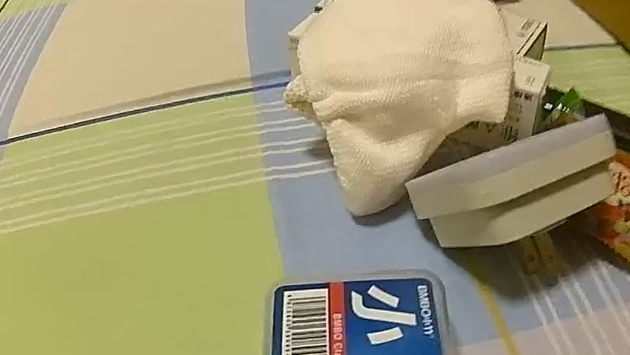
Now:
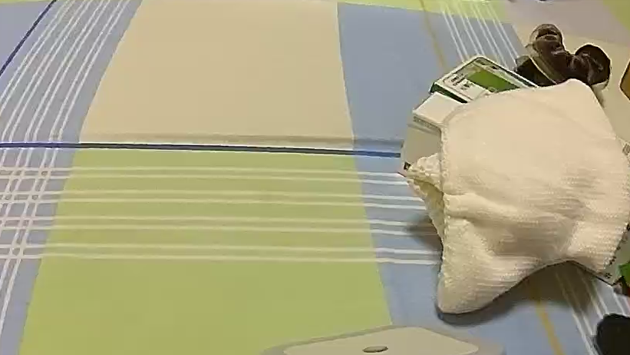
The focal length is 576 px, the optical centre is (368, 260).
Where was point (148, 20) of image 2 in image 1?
[70, 20]
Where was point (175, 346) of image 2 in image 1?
[78, 290]
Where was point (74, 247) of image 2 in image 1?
[1, 225]
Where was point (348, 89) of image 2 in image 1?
[249, 34]
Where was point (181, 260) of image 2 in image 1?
[87, 216]
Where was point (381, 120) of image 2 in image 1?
[280, 54]
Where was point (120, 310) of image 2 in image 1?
[35, 268]
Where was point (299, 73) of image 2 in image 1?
[203, 31]
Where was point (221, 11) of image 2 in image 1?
out of view
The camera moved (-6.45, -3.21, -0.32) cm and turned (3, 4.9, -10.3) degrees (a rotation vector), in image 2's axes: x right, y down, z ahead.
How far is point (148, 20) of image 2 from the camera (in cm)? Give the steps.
Same point in image 1: (70, 20)
Lens distortion: too large to triangulate
Depth ≈ 35.0 cm
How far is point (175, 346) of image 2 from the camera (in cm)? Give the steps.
Same point in image 1: (78, 290)
Lens distortion: too large to triangulate
Depth ≈ 20.5 cm
